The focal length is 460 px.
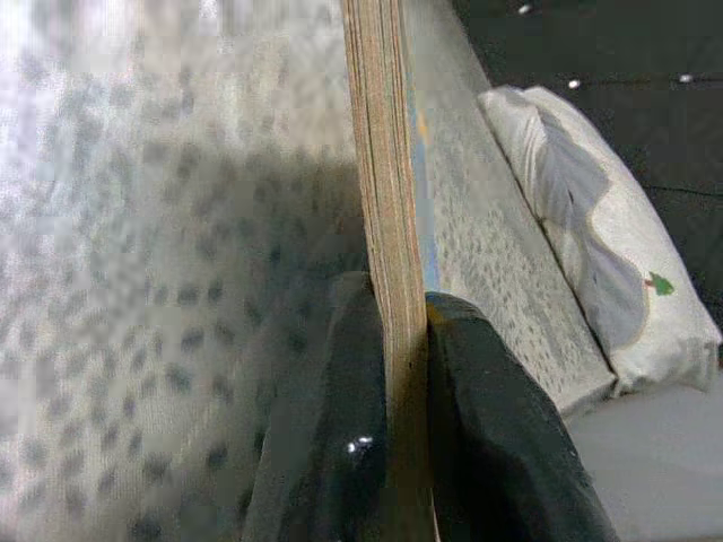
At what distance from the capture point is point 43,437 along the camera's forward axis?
0.295ft

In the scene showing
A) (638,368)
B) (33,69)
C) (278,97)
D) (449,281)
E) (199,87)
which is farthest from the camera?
(638,368)

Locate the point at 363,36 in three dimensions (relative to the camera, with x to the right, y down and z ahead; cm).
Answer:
(0.0, -4.0, 7.9)

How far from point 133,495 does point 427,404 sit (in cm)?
6.7

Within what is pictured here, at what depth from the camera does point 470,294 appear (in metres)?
0.343

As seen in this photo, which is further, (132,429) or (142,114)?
(142,114)

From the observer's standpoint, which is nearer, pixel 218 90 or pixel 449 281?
pixel 218 90

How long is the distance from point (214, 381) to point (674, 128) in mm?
1164

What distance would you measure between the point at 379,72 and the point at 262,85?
6.48 inches

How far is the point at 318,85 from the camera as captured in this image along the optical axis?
277mm

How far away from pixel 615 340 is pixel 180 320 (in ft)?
2.532

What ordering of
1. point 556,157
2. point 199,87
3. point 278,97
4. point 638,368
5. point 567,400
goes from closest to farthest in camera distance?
point 199,87
point 278,97
point 567,400
point 638,368
point 556,157

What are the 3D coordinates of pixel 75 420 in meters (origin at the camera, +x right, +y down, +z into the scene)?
(-0.060, 0.031, 0.095)

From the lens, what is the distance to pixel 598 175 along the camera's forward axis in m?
0.801

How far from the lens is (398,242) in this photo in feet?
0.251

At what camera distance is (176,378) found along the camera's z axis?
0.113 meters

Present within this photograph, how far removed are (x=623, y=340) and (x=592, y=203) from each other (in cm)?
23.4

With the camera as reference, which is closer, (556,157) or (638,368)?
(638,368)

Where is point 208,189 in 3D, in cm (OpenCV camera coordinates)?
(-5.2, -2.8, 15.4)

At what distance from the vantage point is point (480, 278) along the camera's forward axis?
14.98 inches

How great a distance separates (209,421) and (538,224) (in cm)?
83.1

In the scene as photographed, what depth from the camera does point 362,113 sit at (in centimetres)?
7.9

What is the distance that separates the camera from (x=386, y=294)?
0.248ft
